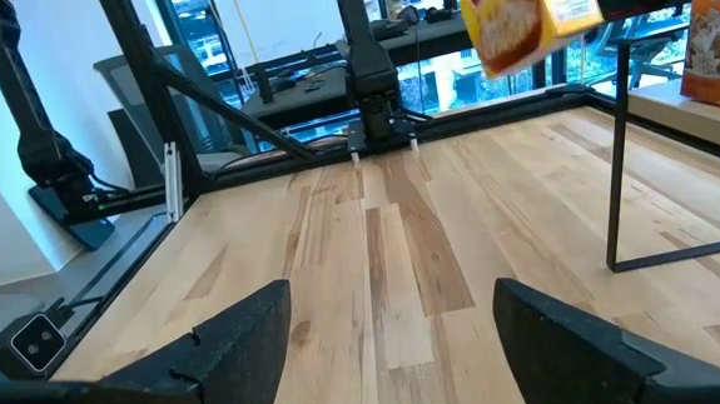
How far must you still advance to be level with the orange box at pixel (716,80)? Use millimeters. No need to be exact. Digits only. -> 128
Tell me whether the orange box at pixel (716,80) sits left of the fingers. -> no
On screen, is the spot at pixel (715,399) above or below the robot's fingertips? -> below
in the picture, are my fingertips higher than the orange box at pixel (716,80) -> no
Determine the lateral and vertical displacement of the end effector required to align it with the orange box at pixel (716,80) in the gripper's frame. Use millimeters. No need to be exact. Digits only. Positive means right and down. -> (176, -53)
